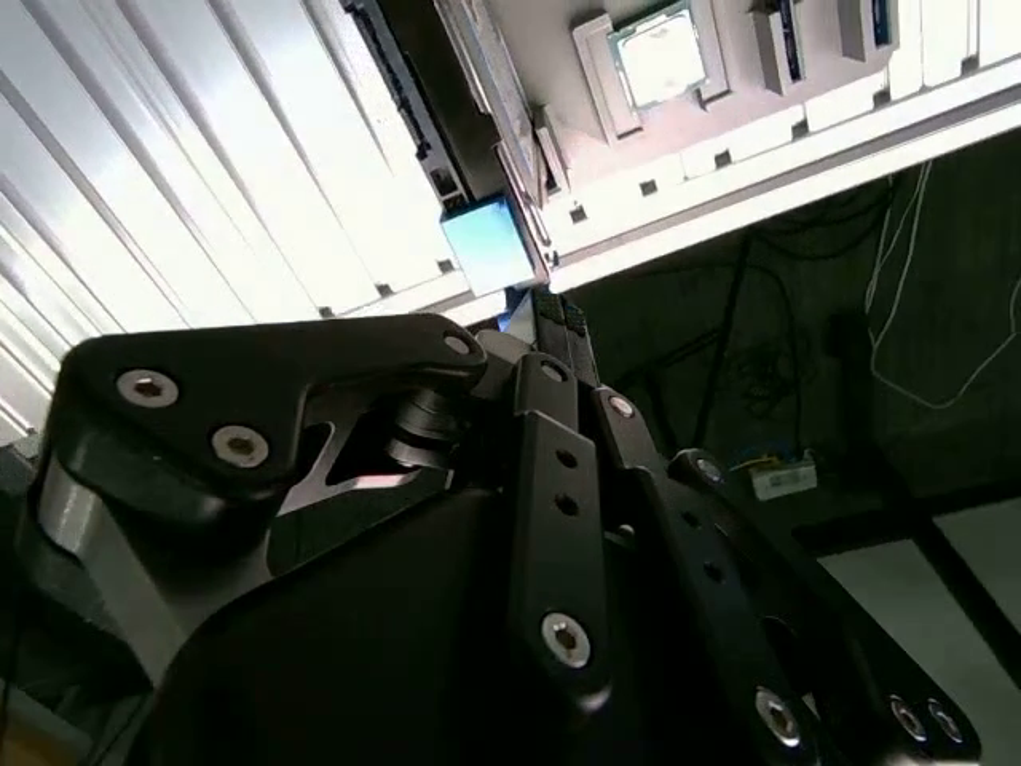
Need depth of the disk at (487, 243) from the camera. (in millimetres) 187 mm.
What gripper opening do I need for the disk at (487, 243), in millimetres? 21 mm.
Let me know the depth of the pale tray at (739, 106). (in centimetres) 30.4 cm.
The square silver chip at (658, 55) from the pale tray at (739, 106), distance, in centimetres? 5.1 cm.
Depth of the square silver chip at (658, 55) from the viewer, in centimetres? 28.3 cm.
